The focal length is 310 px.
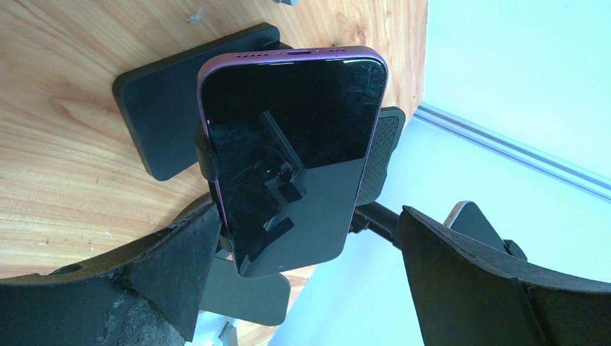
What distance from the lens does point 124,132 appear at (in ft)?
0.553

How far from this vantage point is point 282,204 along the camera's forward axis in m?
0.142

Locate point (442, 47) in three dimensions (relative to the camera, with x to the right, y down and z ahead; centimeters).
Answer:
(21.6, -21.0, 50.8)

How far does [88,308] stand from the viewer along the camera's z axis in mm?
62

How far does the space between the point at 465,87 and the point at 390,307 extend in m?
0.451

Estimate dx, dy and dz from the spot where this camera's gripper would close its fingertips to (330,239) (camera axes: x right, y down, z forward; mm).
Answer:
(12, 17, 20)

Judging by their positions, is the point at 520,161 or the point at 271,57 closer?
the point at 271,57

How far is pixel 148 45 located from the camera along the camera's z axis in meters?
0.157

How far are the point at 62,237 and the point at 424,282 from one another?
0.186 meters

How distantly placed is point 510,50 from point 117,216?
0.508 metres

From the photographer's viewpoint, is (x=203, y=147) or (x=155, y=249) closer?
(x=155, y=249)

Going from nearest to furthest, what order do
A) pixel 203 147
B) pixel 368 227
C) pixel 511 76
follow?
pixel 203 147 → pixel 368 227 → pixel 511 76

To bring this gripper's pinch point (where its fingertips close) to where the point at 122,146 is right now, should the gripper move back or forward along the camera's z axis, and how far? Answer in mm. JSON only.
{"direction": "forward", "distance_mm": 22}

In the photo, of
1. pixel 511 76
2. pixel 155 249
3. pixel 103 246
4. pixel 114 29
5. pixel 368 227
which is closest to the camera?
pixel 155 249

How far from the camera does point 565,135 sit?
0.525 m

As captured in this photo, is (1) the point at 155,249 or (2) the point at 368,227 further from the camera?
(2) the point at 368,227

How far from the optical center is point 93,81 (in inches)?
5.66

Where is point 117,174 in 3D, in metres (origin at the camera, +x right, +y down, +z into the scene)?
(-0.111, -0.001, 0.177)

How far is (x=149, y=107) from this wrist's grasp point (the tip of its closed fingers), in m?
0.102

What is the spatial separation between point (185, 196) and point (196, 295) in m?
0.123

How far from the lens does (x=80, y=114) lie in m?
0.146

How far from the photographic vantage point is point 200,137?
117 millimetres

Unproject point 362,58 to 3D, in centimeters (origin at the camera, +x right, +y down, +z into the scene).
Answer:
(1.8, -4.1, 10.8)

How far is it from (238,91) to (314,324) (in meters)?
0.658

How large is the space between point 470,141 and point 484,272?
2.213 ft

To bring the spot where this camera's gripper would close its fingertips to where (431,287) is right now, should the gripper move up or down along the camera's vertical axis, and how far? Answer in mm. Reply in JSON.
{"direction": "down", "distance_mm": 22}

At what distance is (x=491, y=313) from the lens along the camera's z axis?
2.92 inches
